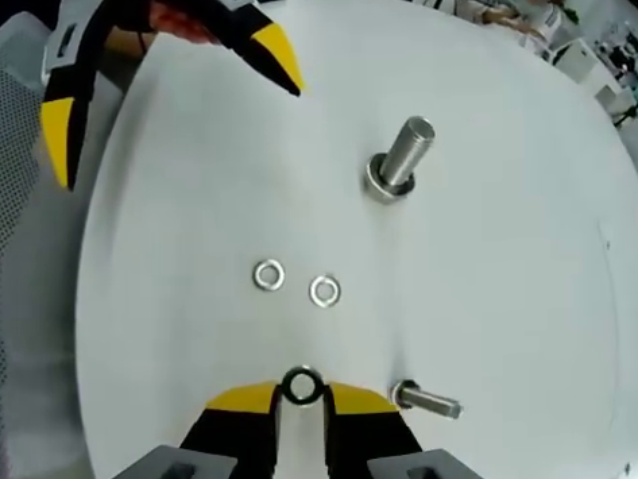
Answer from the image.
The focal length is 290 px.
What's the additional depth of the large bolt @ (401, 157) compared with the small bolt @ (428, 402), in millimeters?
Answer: Compared with the small bolt @ (428, 402), the large bolt @ (401, 157) is farther from the lens by 43 millimetres.
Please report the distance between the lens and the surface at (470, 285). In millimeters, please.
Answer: The surface at (470, 285) has a depth from the camera of 190 millimetres.
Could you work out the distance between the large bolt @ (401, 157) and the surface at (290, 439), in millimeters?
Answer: Between the large bolt @ (401, 157) and the surface at (290, 439), the distance is 181 millimetres.
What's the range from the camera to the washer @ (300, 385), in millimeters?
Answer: From the viewpoint of this photo, the washer @ (300, 385) is 126 millimetres away.
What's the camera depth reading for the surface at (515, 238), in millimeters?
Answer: The z-distance from the camera to the surface at (515, 238) is 213 millimetres.
